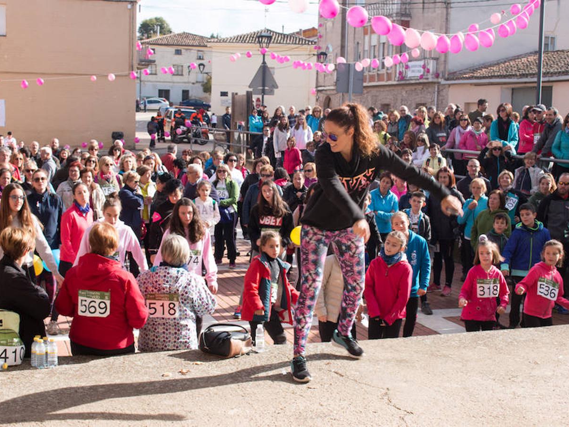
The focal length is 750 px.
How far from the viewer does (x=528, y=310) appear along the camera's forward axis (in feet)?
25.4

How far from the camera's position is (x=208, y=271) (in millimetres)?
7508

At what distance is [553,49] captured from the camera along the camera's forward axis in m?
36.2

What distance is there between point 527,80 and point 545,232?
881 inches

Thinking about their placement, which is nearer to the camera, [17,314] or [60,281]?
[17,314]

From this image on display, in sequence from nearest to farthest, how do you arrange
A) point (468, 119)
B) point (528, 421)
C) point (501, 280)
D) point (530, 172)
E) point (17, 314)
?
point (528, 421), point (17, 314), point (501, 280), point (530, 172), point (468, 119)

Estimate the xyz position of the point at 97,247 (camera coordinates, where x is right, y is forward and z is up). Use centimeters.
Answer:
(-133, 533, -24)

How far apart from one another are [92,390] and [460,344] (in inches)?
112

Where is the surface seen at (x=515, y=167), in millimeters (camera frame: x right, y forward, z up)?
(3989, 12902, 791)

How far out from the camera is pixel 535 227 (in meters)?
9.13

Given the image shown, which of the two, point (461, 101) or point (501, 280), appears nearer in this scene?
point (501, 280)

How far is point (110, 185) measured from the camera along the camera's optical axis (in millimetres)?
10880

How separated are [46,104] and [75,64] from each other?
6.40 feet

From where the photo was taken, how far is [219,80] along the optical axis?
208 ft

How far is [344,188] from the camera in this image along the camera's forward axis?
15.6ft

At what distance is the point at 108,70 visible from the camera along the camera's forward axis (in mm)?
29551

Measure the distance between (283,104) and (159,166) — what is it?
48.7 meters

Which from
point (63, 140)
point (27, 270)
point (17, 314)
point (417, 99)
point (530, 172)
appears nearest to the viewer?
point (17, 314)

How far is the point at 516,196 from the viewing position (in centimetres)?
1068

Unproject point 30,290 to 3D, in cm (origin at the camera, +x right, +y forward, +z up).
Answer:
(-180, 531, -54)

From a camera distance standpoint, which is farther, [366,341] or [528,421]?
[366,341]

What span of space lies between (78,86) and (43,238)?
2359 centimetres

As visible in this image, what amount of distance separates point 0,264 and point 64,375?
3.52ft
